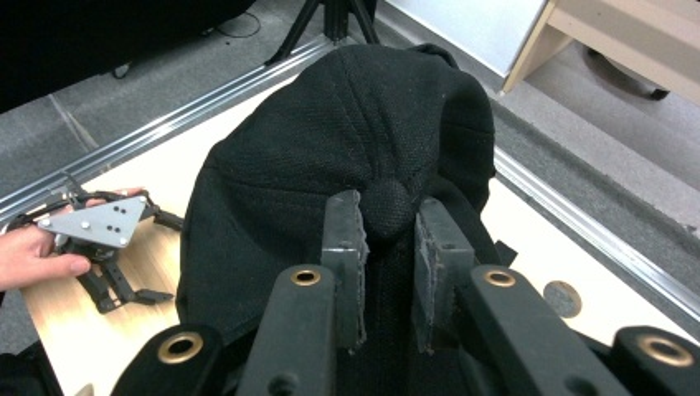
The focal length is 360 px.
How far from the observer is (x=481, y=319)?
62mm

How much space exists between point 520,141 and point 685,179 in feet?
2.056

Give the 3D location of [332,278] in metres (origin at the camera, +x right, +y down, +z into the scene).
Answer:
(-0.003, 0.016, 0.072)

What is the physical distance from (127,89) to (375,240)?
169.4cm

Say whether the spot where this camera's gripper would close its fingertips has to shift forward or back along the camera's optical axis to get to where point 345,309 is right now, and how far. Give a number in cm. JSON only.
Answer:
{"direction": "back", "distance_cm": 3.2}

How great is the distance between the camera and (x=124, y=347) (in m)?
0.407

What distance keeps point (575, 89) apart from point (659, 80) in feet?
1.538

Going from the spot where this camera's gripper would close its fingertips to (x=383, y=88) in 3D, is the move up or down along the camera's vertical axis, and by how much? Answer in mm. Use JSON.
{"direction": "up", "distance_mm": 46}

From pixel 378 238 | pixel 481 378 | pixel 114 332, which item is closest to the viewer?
pixel 481 378

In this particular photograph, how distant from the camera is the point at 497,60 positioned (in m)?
1.492

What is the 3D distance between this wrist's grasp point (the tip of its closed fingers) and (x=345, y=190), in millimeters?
15

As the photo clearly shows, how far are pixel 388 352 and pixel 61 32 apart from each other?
1.565 meters

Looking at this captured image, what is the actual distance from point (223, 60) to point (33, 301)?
4.509ft

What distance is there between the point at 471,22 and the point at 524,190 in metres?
0.758

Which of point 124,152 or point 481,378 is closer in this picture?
point 481,378

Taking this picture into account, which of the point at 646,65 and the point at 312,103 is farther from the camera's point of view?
the point at 646,65

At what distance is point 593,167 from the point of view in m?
1.364

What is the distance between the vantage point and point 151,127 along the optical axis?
4.327ft

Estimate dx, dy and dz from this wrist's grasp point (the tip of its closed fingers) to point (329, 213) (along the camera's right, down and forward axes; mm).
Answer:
(-14, -4, -18)

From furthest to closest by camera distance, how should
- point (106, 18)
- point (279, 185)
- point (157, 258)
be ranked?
point (106, 18), point (157, 258), point (279, 185)

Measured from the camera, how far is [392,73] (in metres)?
0.131

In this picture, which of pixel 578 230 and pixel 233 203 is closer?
pixel 233 203

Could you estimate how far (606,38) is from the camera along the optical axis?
117.8 centimetres

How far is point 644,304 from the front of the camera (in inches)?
18.45

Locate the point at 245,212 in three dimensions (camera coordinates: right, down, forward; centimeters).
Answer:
(-3.9, 0.5, 13.5)

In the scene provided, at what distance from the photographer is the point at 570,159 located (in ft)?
4.521

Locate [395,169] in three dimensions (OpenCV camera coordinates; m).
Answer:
(0.014, -0.009, 0.108)
